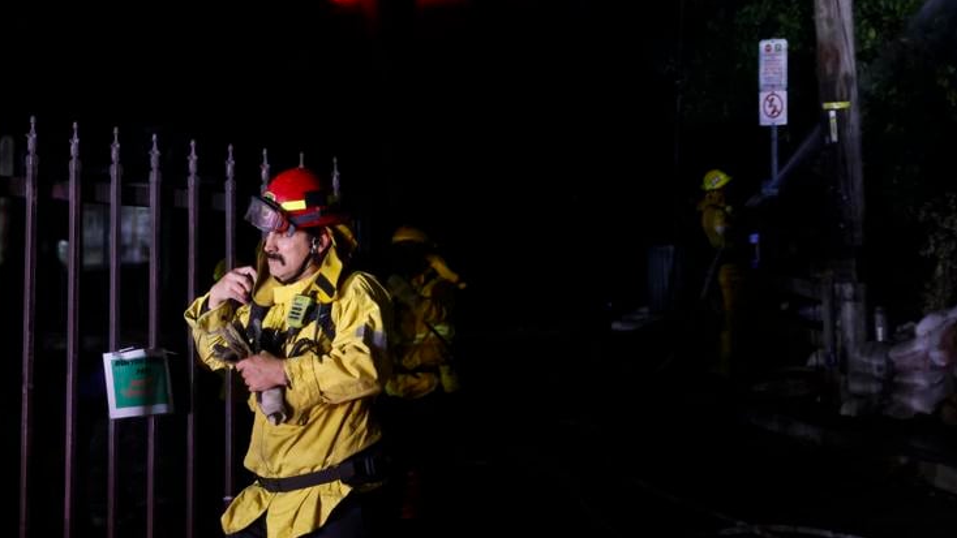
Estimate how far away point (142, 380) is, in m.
5.723
